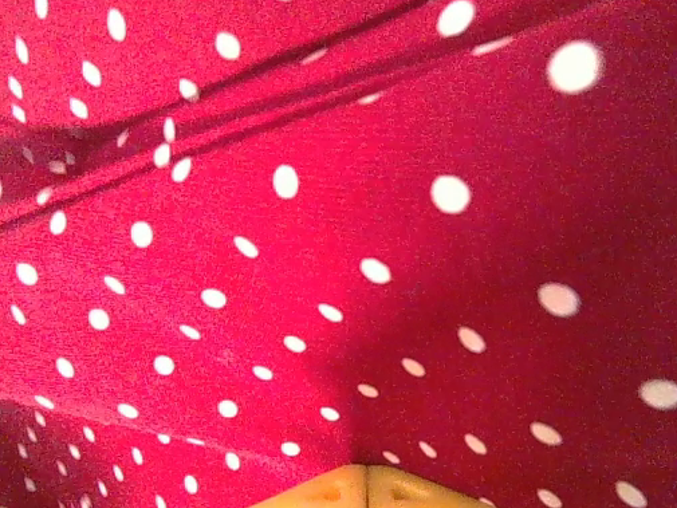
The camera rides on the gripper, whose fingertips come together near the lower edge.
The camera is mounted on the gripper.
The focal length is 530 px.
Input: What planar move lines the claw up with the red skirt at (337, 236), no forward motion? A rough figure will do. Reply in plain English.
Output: 0 cm to the left and 5 cm up, roughly.
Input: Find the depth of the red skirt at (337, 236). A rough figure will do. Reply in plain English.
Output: Its depth is about 7 cm.
